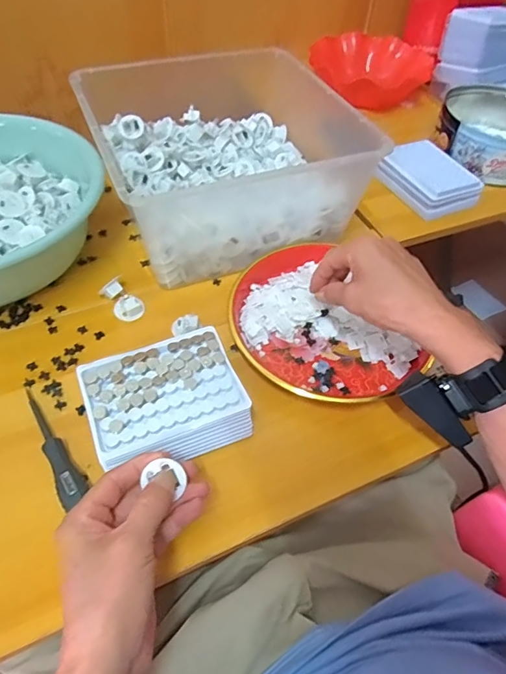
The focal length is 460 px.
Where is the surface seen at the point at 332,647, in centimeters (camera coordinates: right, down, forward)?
(5.5, 21.7, 32.3)

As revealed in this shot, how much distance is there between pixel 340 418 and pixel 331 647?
7.59 inches

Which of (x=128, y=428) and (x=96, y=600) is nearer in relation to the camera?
(x=96, y=600)

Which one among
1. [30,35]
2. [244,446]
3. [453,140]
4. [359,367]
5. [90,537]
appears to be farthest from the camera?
[30,35]

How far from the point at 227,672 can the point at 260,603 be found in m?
0.05

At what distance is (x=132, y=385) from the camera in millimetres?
400

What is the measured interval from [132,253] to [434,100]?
2.139ft

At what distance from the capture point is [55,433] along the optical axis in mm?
422

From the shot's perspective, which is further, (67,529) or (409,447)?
(409,447)

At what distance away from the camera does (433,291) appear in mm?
394

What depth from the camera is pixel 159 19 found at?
82.0cm

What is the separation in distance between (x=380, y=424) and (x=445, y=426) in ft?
0.23

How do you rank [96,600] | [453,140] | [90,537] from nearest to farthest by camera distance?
[96,600], [90,537], [453,140]

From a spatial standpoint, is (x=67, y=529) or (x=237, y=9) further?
(x=237, y=9)

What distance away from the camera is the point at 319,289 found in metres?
0.47

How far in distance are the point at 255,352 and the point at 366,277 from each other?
14.3 centimetres

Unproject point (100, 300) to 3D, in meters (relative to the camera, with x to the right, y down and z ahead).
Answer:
(-0.172, -0.041, 0.523)

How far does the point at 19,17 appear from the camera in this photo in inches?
29.69

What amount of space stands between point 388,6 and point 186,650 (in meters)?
1.16

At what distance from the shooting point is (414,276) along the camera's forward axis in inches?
15.64

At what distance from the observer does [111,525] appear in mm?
322

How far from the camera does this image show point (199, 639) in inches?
13.63

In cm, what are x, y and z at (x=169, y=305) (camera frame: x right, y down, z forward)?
(-9.5, -3.6, 52.8)
